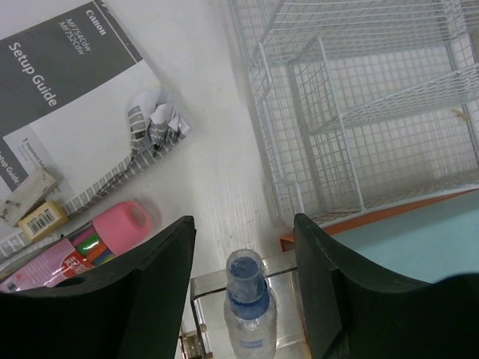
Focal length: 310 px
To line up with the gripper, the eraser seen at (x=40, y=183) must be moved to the right in this image.
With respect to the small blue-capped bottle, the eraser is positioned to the left in the frame.
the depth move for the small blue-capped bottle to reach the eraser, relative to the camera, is farther
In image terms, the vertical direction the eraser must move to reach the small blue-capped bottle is down.
